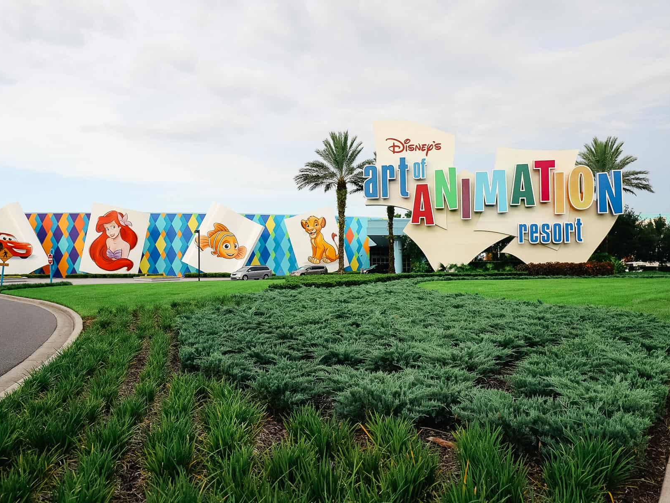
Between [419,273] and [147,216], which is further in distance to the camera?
[147,216]

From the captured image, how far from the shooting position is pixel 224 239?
155ft

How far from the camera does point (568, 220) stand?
33248 millimetres

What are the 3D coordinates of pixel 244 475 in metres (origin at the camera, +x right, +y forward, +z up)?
(-0.58, 3.07, -1.45)

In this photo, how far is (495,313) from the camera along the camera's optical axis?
9738mm

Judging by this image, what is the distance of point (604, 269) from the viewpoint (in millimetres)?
31014

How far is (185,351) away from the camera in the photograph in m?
6.41

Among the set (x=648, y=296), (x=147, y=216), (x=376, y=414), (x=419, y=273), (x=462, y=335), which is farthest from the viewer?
(x=147, y=216)

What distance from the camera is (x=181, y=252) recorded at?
4976 centimetres

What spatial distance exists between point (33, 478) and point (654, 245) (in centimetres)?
5777

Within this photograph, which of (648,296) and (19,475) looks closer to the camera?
(19,475)

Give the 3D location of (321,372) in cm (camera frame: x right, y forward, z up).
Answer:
(-15, 531, -135)

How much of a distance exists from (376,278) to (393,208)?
14.6m

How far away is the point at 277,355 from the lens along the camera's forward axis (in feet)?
20.5

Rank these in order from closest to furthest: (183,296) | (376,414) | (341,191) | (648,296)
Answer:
(376,414)
(648,296)
(183,296)
(341,191)

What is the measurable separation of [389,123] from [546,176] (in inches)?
462

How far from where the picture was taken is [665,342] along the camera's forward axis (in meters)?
6.73

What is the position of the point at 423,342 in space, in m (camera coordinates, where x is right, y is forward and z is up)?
(1.27, 6.82, -1.31)

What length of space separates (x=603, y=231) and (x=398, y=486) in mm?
35360

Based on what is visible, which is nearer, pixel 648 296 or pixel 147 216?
pixel 648 296

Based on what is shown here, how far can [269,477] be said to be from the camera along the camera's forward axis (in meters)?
3.07

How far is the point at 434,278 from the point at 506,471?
24619 mm

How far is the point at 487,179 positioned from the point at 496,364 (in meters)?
29.5
